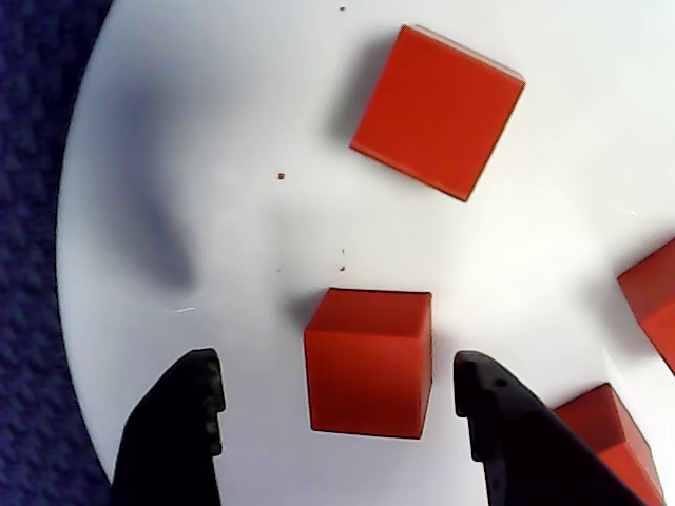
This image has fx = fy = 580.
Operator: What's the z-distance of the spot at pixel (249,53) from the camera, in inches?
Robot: 4.4 in
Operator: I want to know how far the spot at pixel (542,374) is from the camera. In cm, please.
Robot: 12.2 cm
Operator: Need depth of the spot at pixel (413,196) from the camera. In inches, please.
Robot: 4.6 in
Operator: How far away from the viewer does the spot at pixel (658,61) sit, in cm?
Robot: 10.1 cm
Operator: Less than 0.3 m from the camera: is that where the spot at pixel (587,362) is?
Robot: Yep
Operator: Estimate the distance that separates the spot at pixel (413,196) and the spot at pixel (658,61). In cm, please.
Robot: 6.0 cm
